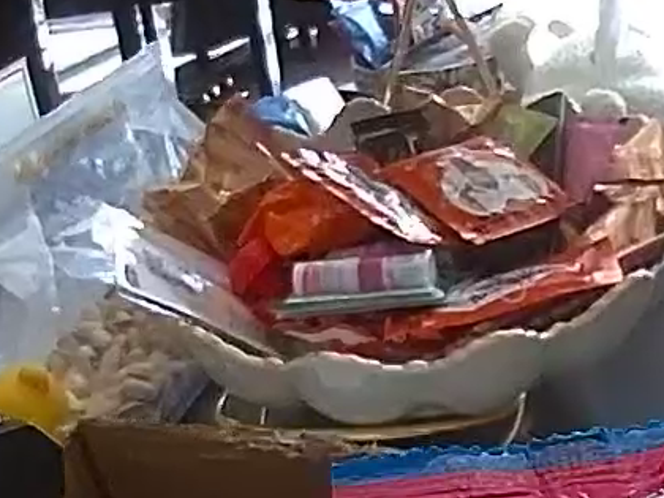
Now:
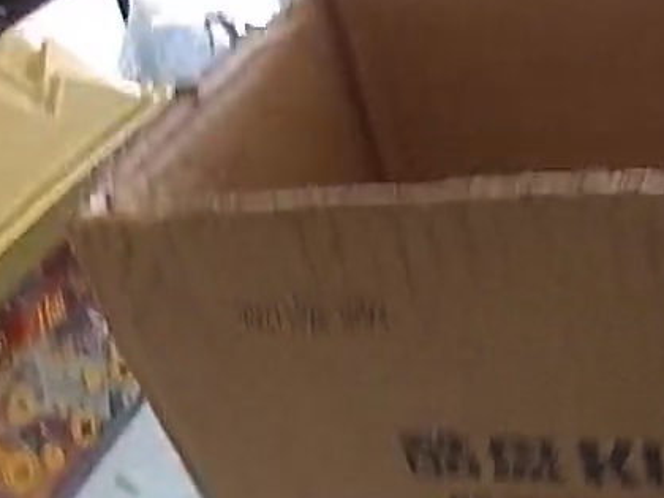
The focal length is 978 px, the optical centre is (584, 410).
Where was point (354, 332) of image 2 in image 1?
out of view
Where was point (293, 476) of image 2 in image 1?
out of view
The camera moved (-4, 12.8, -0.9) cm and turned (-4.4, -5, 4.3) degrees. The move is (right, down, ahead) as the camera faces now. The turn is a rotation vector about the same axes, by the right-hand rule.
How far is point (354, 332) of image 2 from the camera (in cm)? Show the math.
In image 1: out of view, so can't triangulate
Depth by eye ≈ 17.8 cm
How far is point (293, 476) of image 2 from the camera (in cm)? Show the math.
In image 1: out of view, so can't triangulate
Depth by eye ≈ 21.5 cm
